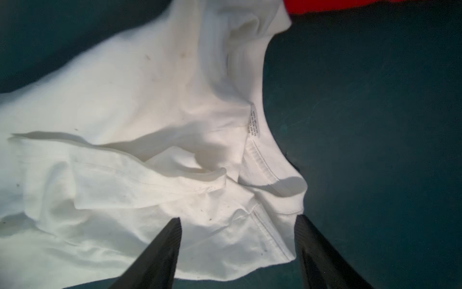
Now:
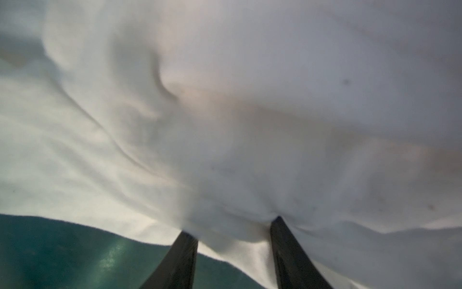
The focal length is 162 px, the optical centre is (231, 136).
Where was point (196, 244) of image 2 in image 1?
on the gripper
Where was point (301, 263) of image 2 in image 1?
on the gripper
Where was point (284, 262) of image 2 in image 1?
on the gripper
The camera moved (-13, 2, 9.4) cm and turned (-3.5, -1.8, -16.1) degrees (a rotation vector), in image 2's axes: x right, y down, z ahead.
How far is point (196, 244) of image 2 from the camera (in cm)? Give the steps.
Match in image 1: it moves with the camera, so can't triangulate
Depth ≈ 8.0 cm
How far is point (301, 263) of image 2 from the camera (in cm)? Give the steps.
Match in image 1: it moves with the camera, so can't triangulate
Depth ≈ 6.3 cm
